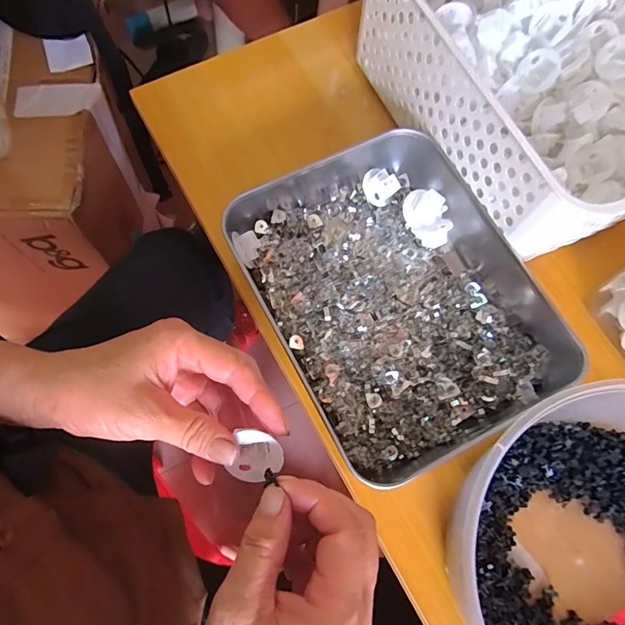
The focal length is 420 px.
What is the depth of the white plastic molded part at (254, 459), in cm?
23.0
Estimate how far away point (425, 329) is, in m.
0.330
